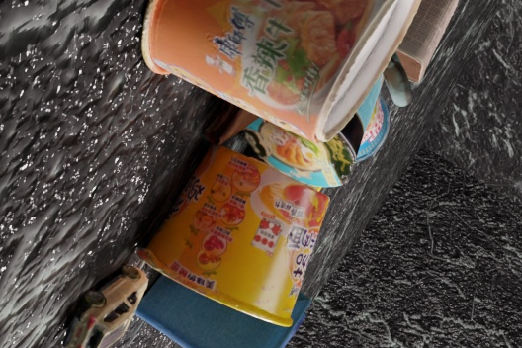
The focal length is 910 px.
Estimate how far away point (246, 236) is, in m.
0.683
